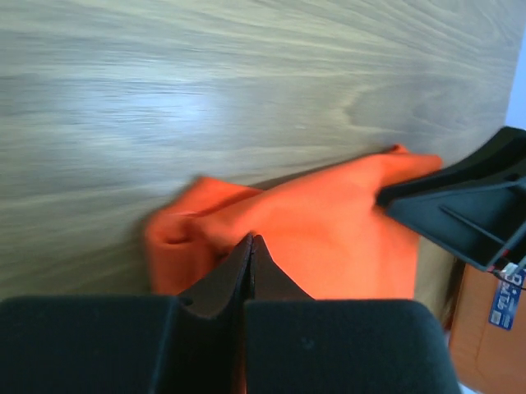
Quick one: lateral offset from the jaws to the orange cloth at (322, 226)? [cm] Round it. Just about 4 centimeters to the right.
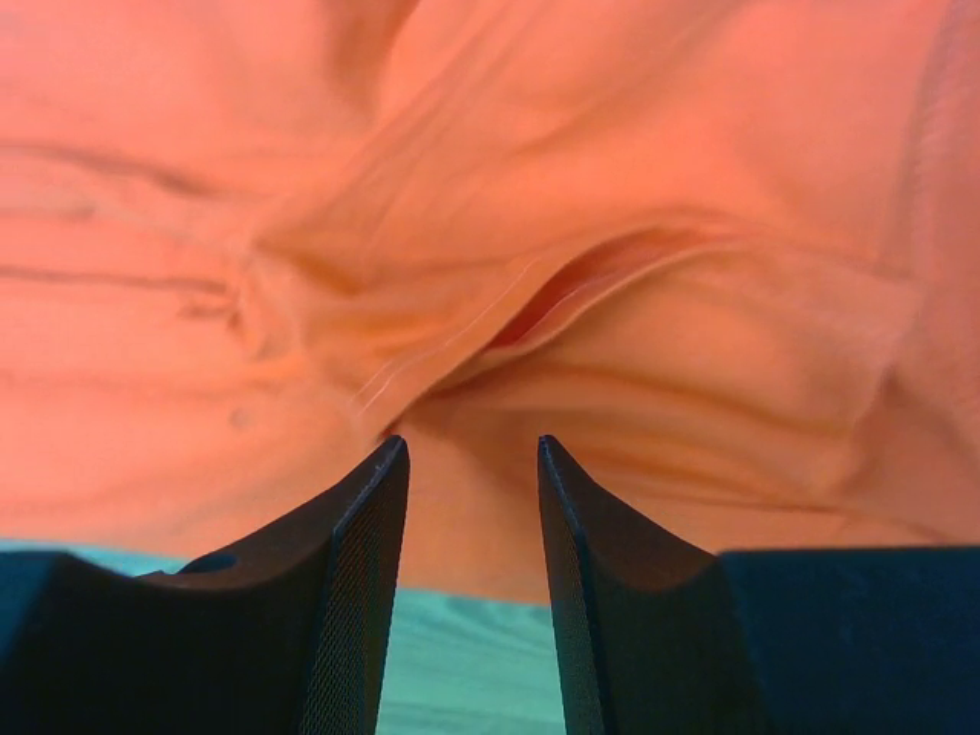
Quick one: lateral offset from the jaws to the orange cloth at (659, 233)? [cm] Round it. Just about 5 centimeters to the right.
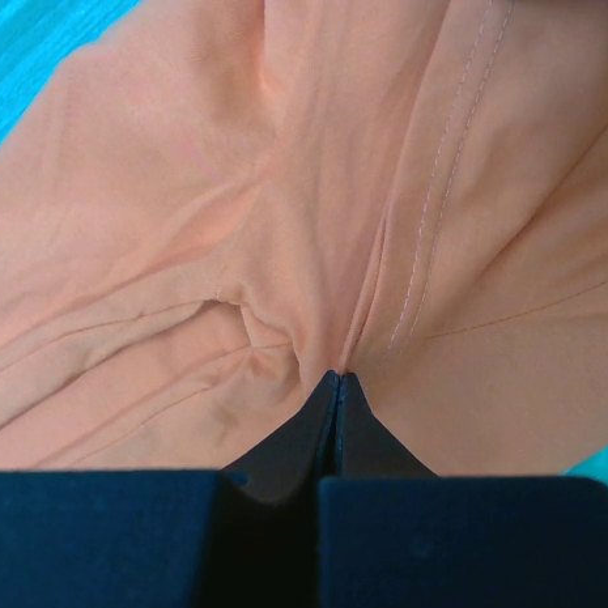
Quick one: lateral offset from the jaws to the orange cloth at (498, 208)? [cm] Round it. Just about 5 centimeters to the right.
